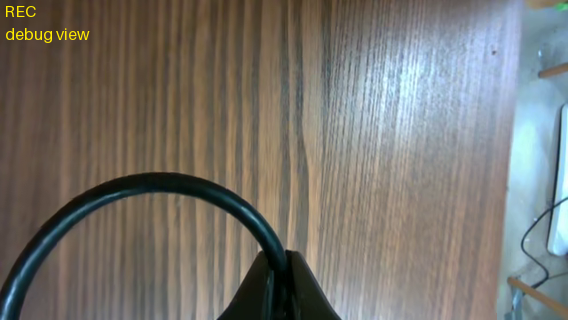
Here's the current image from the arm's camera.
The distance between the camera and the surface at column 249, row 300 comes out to 2.4 inches.
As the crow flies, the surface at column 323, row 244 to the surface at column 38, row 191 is 6.4 inches.
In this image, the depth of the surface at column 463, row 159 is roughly 7.7 inches.
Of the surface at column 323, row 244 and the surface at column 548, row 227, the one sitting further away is the surface at column 548, row 227.
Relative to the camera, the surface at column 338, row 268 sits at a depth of 7.2 inches.
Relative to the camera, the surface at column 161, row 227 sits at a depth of 6.5 inches.
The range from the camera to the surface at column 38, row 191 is 6.0 inches.
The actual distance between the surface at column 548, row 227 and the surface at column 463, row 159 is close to 54.0 inches.
